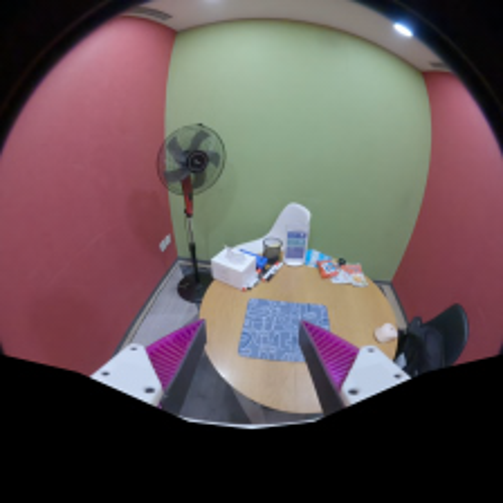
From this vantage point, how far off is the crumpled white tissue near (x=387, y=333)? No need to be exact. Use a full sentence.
Looking through the camera, the crumpled white tissue near (x=387, y=333) is about 53cm away.
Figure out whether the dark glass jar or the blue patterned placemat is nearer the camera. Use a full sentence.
Of the blue patterned placemat and the dark glass jar, the lower depth value goes to the blue patterned placemat.
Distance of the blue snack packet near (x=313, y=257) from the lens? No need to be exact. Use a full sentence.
In camera coordinates, the blue snack packet near (x=313, y=257) has a depth of 99cm.
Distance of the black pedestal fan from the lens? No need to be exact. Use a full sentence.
The depth of the black pedestal fan is 97cm.
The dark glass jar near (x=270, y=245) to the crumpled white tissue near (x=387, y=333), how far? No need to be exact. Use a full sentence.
As the crow flies, the dark glass jar near (x=270, y=245) to the crumpled white tissue near (x=387, y=333) is 63cm.
